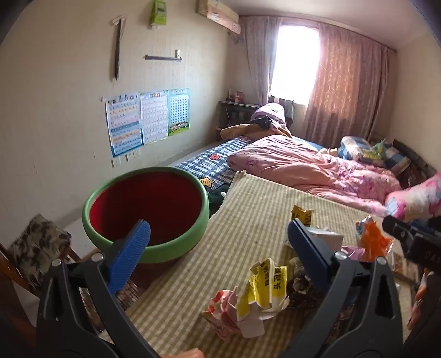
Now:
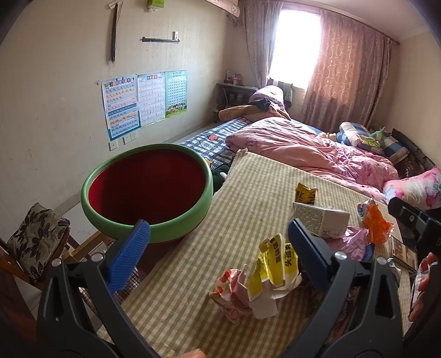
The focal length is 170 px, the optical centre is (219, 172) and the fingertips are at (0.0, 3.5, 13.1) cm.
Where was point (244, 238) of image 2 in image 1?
[239, 260]
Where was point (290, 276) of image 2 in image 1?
[278, 299]
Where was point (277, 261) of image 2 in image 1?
[266, 285]
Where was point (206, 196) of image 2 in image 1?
[202, 218]
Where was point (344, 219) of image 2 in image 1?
[339, 241]
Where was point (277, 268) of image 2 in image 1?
[266, 291]
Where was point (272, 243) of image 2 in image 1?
[262, 267]
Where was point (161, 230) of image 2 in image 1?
[158, 251]
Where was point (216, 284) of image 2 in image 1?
[208, 304]
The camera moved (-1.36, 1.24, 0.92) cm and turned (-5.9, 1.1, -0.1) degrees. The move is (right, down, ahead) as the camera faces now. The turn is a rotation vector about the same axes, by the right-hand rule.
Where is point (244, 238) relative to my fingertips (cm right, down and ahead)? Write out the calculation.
In image 1: (239, 260)
Lens distortion: too large to triangulate
Estimated depth ≈ 25.9 cm
Right of the camera ≈ 4.0 cm
Down from the camera ≈ 10.7 cm
From the fingertips = (right, down, depth) - fingertips = (4.0, 10.7, 25.9) - (0.0, 3.5, 13.1) = (4.0, 7.2, 12.8) cm
Between the fingers? no
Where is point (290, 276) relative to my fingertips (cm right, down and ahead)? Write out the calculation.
In image 1: (278, 299)
Lens distortion: large, but it mostly cancels out here
Without the rotation = (278, 299) rotated by (5.9, -1.1, 0.1) degrees = (270, 273)
Disparity in x = 270 - 290 = -20 px
Pixels from centre = 270 - 219 = 51 px
Depth = (focal length * move right - pixels from centre * move ahead) / disparity = (170 * (-1.36) - 51 * 0.92) / (-20) = (-231.2 - 46.92) / (-20) = -278.12 / (-20) = 13.9 cm
Right of the camera ≈ 7.2 cm
Down from the camera ≈ 10.6 cm
From the fingertips = (right, down, depth) - fingertips = (7.2, 10.6, 13.9) - (0.0, 3.5, 13.1) = (7.2, 7.1, 0.8) cm
Between the fingers? no
